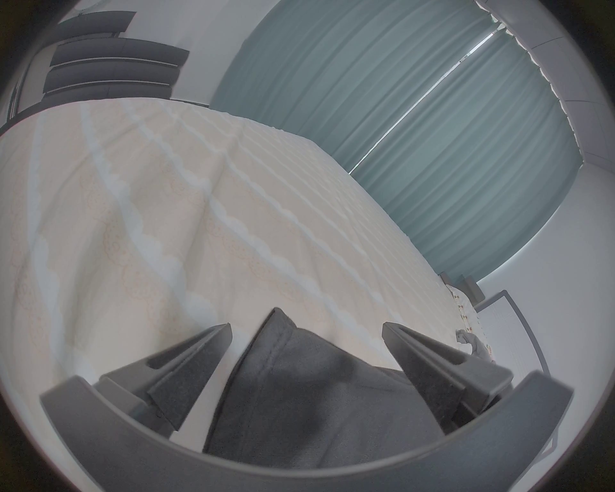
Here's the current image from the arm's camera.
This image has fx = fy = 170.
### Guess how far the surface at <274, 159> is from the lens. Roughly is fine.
33 centimeters

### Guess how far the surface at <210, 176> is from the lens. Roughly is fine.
17 centimeters

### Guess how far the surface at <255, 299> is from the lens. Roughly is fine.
12 centimeters

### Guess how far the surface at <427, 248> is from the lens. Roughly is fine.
131 centimeters

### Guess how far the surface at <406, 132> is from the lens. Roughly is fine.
97 centimeters

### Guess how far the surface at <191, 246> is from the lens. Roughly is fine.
11 centimeters

